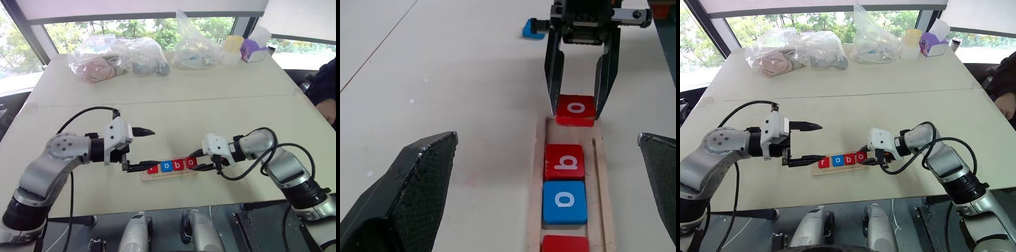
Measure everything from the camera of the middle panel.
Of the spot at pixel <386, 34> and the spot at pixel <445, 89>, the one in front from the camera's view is the spot at pixel <445, 89>.
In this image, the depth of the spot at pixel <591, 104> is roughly 8.6 inches.
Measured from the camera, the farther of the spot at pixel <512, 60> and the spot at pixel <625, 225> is the spot at pixel <512, 60>.
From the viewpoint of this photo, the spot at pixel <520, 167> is 8.4 inches away.
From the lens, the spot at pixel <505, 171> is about 8.4 inches away.
